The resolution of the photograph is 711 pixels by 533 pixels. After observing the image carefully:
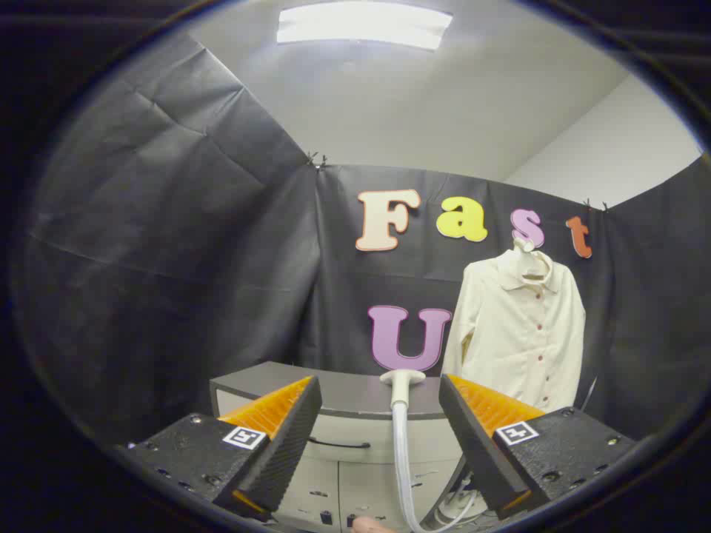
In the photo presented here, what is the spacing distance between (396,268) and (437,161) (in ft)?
7.087

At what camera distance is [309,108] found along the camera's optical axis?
1.714 meters

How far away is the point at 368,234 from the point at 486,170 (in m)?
2.448

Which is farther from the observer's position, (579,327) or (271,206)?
(271,206)

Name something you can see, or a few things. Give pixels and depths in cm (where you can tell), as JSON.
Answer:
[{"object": "cream shirt", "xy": [521, 332], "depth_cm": 47.5}, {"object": "cabinet", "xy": [349, 415], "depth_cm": 32.3}, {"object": "garment steamer", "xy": [401, 386]}]

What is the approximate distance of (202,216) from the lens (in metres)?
0.507

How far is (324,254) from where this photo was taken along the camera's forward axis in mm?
943

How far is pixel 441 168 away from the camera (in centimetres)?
252.4

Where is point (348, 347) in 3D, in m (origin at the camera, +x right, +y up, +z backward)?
(-0.032, -0.349, -0.868)

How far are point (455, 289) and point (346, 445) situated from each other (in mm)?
753

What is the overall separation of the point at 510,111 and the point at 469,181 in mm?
1533

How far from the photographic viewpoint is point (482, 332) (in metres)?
0.491

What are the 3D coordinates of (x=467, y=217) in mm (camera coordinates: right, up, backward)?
(494, 259, -981)

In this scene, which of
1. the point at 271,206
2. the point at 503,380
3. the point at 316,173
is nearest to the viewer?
the point at 503,380

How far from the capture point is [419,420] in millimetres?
299

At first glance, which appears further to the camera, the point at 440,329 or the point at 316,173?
the point at 316,173

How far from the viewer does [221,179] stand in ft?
1.775

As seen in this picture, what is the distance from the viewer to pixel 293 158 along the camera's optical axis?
34.14 inches
